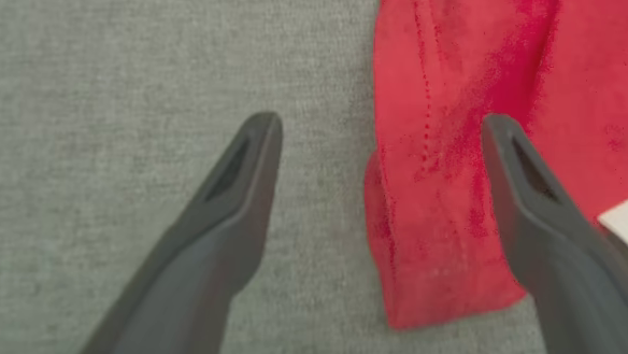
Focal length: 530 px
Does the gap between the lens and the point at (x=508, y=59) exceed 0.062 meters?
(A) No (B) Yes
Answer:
B
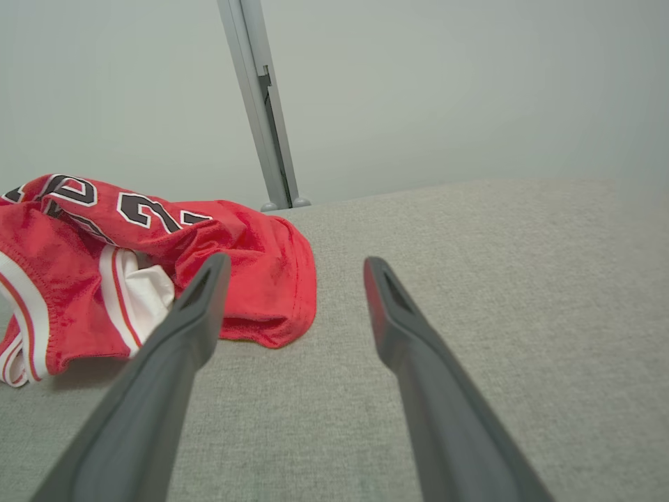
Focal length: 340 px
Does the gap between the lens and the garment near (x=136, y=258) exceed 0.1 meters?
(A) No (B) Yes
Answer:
B
